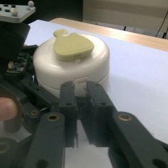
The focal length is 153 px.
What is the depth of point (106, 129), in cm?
7.4
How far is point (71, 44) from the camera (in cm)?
13.7
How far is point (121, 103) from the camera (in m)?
0.24
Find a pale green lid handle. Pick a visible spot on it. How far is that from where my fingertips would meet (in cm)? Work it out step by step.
Where the fingertips would meet: pixel (78, 92), depth ≈ 11.2 cm
Pale green lid handle: pixel (72, 45), depth ≈ 13.5 cm
Forward = object depth - fingertip depth = 13.5 - 11.2 = 2.3 cm
Right of the fingertips ≈ -0.3 cm
Down from the fingertips ≈ -4.0 cm
Distance = √(forward² + right² + down²) = √(2.3² + (-0.3)² + (-4.0)²) = 4.6 cm
